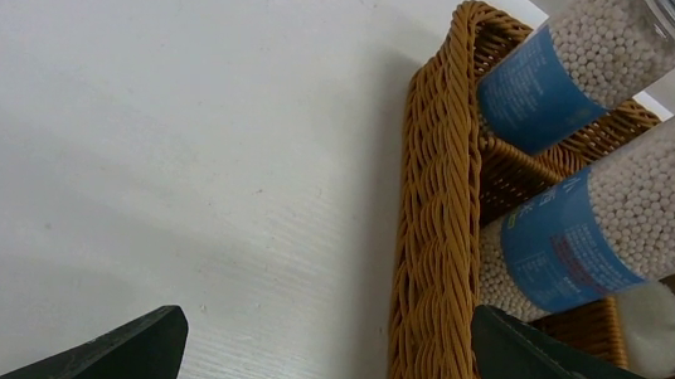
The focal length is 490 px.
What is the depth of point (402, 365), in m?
0.228
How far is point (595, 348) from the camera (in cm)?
25.0
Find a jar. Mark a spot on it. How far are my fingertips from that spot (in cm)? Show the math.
Where the fingertips would meet: at (326, 317), depth ≈ 14.9 cm
Jar: at (657, 9), depth ≈ 20.7 cm
Ahead = object depth − fingertip depth = 20.7 − 14.9 = 5.8 cm
Right of the fingertips ≈ 13.9 cm
Down from the fingertips ≈ -12.5 cm
Distance = √(ahead² + right² + down²) = √(5.8² + 13.9² + (-12.5)²) = 19.6 cm
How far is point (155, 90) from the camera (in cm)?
23.7
